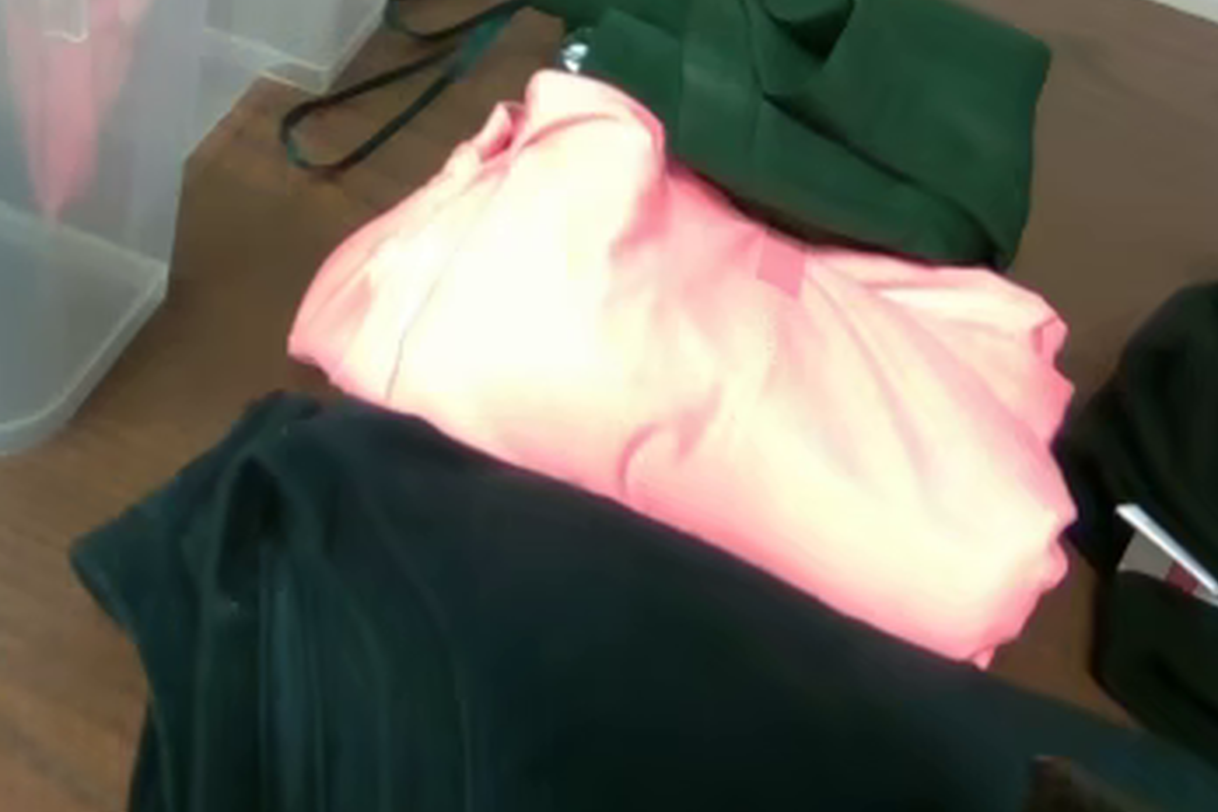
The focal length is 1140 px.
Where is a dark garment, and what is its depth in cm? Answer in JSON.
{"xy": [512, 715], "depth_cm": 18.1}
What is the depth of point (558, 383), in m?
0.24
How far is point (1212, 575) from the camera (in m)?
0.26
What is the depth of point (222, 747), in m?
0.18
